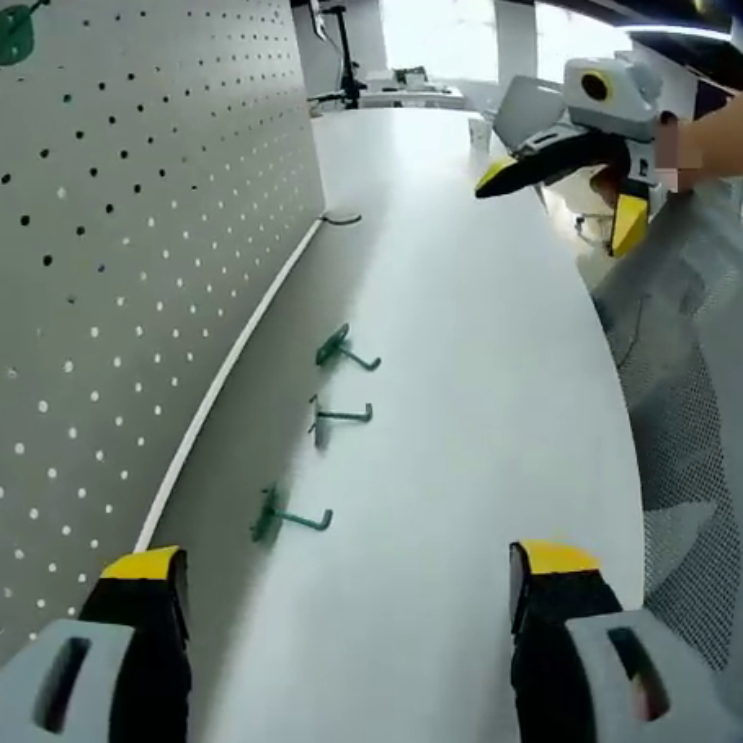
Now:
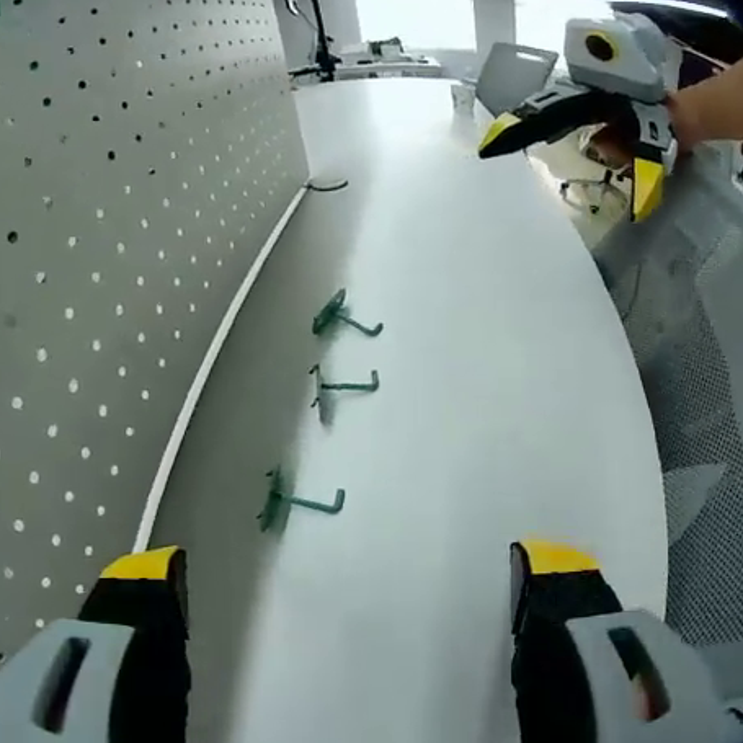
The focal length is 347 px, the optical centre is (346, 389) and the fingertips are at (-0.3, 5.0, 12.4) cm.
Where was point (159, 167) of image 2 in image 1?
[181, 200]
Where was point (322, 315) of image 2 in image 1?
[325, 348]
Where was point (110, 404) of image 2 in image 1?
[125, 415]
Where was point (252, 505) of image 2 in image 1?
[246, 518]
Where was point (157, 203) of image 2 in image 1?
[178, 235]
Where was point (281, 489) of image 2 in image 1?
[274, 505]
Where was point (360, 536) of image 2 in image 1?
[352, 551]
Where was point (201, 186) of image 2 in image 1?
[219, 219]
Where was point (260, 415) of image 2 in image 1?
[261, 437]
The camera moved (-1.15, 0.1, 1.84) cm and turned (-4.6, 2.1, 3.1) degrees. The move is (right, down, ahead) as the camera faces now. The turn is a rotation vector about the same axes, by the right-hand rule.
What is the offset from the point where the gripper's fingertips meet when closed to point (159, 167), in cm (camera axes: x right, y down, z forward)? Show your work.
Same point in image 1: (181, 200)
Lens distortion: too large to triangulate
Depth by eye ≈ 16.4 cm
Right of the camera ≈ -12.0 cm
Down from the camera ≈ -14.3 cm
From the fingertips = (right, down, depth) − fingertips = (-12.0, -14.3, 16.4) − (-0.3, 5.0, 12.4) = (-11.7, -19.3, 4.0) cm
Between the fingers? no
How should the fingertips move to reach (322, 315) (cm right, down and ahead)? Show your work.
Same point in image 1: (325, 348)
Lens distortion: small
Corrected for the turn = (325, 348) rotated by (4.6, -2.1, -3.1) degrees = (309, 321)
Shift in x = 309 − 322 = -13 px
Pixels from centre = 309 − 346 = -37 px
Depth = (focal length × move right − pixels from centre × move ahead) ÷ shift = (347 × (-1.15) − (-37) × 1.84) ÷ (-13) = (-399.05 − (-68.08)) ÷ (-13) = -330.97 ÷ (-13) = 25.5 cm
Right of the camera = (x − centre x) × depth ÷ focal length = (322 − 346) × 25.5 ÷ 347 = -1.8 cm
Down from the camera = (y − centre y) × depth ÷ focal length = (315 − 389) × 25.5 ÷ 347 = -5.4 cm
From the fingertips = (right, down, depth) − fingertips = (-1.8, -5.4, 25.5) − (-0.3, 5.0, 12.4) = (-1.5, -10.4, 13.1) cm
Between the fingers? no
